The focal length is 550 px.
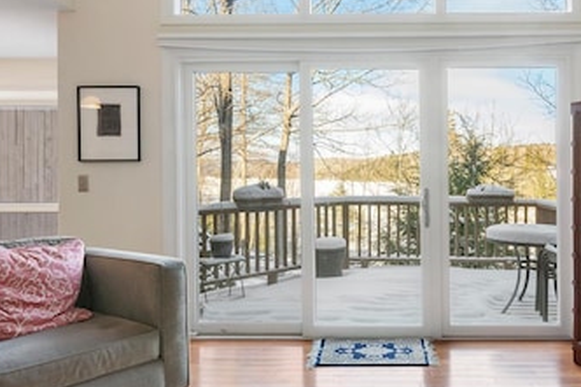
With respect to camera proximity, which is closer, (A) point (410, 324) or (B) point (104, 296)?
(B) point (104, 296)

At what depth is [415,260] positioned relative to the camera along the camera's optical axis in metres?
3.71

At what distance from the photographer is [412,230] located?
12.2ft

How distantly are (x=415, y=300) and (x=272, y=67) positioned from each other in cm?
186

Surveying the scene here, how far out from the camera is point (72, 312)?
2.70m

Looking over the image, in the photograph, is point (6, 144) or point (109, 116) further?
point (6, 144)

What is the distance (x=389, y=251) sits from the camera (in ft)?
12.3

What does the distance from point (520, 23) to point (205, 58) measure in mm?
2113

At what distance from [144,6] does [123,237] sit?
1.54 m

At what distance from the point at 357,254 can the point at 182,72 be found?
1.72m

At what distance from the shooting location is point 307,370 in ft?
10.5

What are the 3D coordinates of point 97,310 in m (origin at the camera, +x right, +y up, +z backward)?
(-0.90, -0.56, -2.84)

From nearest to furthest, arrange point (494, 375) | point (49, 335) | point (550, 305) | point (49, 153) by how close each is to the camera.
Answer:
point (49, 335) → point (494, 375) → point (550, 305) → point (49, 153)

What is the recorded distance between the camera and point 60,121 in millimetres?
3923

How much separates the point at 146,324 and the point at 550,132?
272 centimetres

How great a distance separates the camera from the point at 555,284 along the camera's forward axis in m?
3.53

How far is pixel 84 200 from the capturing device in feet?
12.9

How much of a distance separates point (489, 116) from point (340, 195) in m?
1.15

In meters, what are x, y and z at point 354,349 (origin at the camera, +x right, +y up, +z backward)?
(0.41, -0.98, -3.48)

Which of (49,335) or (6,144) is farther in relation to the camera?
(6,144)

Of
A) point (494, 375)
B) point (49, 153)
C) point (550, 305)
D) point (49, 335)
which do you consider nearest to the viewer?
point (49, 335)

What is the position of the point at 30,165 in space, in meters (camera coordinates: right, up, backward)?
(-2.48, 0.28, -5.84)

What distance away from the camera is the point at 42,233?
230 inches
